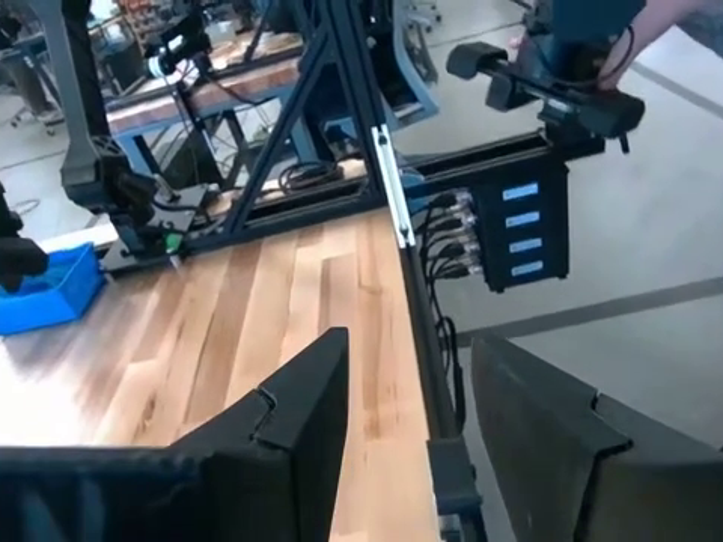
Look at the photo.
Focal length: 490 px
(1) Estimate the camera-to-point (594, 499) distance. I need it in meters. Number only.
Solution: 0.058
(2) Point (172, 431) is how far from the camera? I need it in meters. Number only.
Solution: 0.442
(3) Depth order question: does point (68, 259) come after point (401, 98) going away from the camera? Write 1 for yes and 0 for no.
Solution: 0
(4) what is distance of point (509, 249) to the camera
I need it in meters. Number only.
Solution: 0.691
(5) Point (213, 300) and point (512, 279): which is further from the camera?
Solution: point (512, 279)
